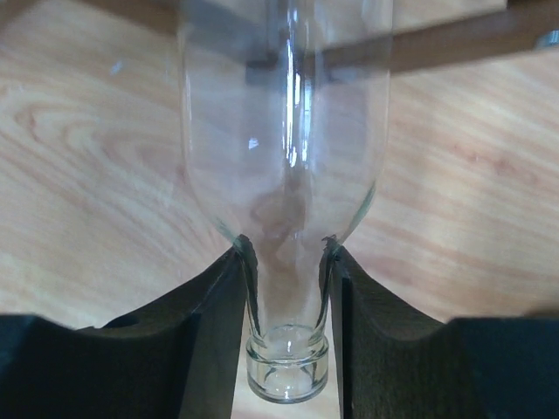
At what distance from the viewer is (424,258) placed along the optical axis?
195 mm

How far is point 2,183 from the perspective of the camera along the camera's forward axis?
0.584 ft

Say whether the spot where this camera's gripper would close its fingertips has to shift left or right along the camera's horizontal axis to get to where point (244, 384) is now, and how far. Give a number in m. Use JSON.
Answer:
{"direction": "left", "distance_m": 0.021}

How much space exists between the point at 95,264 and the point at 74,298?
0.061 feet

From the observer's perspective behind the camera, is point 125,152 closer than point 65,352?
No

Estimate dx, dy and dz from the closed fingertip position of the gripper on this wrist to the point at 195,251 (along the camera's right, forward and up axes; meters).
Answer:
(-0.045, 0.037, -0.002)

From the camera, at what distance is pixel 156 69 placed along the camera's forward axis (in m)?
0.179

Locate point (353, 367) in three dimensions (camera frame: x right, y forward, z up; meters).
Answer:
(0.016, 0.081, -0.034)

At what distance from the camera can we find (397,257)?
19.4 centimetres

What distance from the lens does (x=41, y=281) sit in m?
0.182

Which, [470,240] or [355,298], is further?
[470,240]

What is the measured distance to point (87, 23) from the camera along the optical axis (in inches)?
6.93

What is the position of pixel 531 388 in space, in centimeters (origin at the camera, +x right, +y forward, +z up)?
(2.0, 2.9, -1.5)

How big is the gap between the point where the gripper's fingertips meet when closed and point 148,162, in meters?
0.084

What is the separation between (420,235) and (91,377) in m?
0.177

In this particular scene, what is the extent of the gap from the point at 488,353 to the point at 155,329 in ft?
0.183

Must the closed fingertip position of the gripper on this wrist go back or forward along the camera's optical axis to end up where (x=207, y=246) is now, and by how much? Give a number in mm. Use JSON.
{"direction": "forward", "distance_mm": 37}

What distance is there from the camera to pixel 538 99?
19.4cm

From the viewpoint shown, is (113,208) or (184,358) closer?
(184,358)

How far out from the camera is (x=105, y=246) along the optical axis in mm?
183

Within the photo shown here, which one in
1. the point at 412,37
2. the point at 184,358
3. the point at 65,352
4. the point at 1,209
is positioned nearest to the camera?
the point at 65,352

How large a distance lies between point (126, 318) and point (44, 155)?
0.433ft

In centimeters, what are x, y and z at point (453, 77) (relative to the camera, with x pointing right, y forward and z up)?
(9.2, 19.0, 7.0)

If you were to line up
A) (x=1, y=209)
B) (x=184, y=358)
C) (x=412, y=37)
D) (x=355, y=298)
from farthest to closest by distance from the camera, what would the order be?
(x=1, y=209), (x=412, y=37), (x=355, y=298), (x=184, y=358)

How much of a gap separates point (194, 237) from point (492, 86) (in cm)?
17.4

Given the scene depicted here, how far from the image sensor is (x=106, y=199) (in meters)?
0.182
